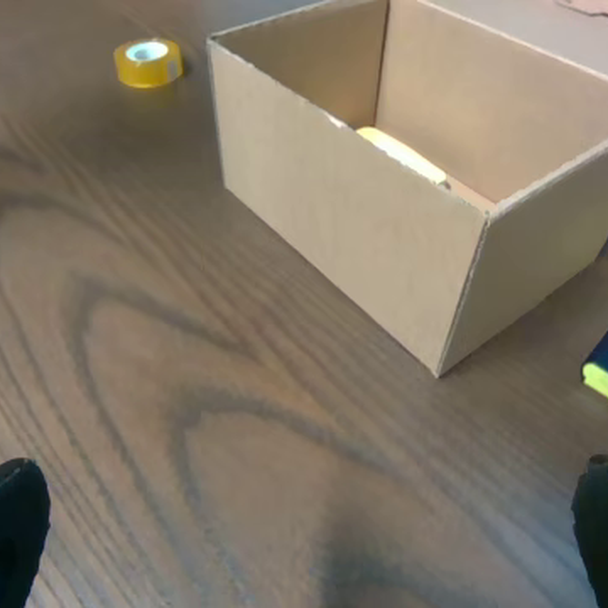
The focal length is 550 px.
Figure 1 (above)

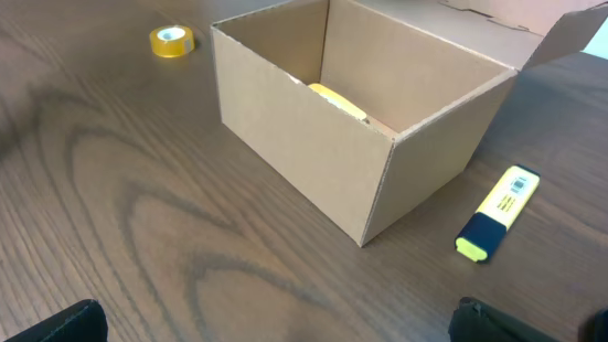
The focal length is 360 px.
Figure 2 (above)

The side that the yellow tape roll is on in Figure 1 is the left.
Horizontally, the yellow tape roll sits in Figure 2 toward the left.
